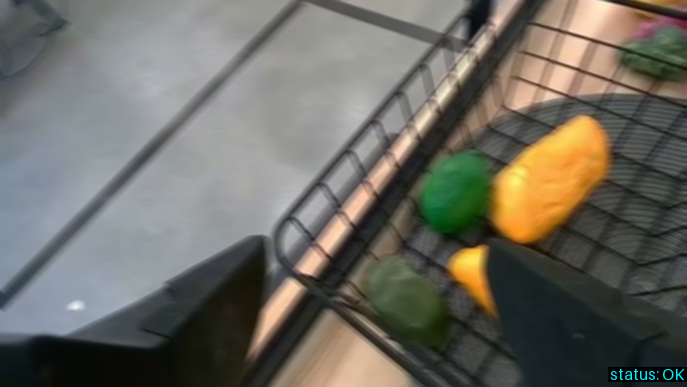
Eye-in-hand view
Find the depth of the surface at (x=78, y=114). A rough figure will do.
195 cm.
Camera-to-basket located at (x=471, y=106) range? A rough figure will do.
40 cm.
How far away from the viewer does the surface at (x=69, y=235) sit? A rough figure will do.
160 cm.
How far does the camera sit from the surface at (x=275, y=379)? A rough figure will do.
33 cm.
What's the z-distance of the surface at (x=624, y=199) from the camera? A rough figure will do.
33 cm.
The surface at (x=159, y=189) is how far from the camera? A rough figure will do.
161 cm.
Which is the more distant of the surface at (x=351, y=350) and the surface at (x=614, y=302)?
The surface at (x=351, y=350).
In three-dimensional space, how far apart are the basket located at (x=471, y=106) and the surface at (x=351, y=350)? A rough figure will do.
25 cm.
